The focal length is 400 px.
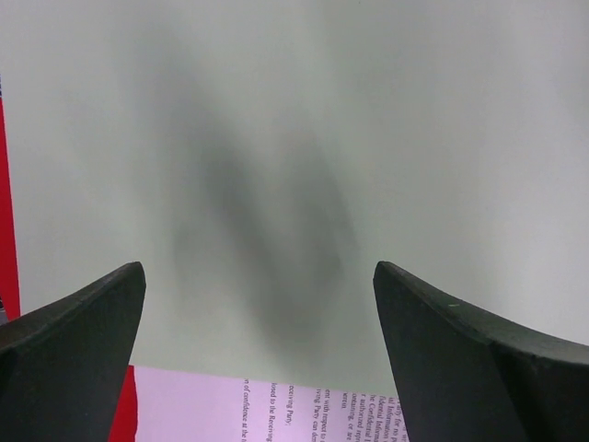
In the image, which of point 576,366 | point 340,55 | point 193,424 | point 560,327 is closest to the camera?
point 576,366

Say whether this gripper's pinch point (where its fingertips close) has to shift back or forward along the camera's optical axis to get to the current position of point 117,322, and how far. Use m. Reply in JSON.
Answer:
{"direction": "back", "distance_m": 0.031}

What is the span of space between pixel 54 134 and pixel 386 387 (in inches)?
7.42

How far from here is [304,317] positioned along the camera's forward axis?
0.183m

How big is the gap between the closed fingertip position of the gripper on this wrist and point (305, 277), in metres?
0.035

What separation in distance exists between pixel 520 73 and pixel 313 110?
7.8 cm

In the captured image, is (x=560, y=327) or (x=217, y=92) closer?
(x=217, y=92)

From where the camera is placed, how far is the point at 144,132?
6.42 inches

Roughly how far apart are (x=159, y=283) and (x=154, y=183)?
47mm

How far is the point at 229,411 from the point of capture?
0.197 meters

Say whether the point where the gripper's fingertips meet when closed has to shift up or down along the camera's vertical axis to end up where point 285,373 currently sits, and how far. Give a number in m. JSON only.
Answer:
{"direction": "down", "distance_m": 0.054}

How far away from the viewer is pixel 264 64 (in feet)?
0.511

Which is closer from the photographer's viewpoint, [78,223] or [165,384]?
[78,223]

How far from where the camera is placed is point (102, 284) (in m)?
0.114

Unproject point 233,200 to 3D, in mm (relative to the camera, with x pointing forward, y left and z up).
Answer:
(170, 27, 9)

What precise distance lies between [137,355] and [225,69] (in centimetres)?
14.1

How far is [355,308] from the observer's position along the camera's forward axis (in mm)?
181

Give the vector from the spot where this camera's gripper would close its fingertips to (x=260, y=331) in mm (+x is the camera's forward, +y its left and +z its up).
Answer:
(37, 2, -33)

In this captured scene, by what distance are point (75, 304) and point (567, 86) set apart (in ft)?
0.599

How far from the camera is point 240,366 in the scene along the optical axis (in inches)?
7.49

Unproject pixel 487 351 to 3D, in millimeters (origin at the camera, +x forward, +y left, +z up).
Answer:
(78, -36, -25)

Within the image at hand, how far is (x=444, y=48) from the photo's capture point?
0.154m

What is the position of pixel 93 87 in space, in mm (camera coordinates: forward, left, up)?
(160, 84, 56)

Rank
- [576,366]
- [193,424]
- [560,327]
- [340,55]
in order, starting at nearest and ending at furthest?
[576,366]
[340,55]
[560,327]
[193,424]

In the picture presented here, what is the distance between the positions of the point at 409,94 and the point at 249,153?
0.067m

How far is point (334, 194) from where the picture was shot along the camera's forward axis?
0.168 m
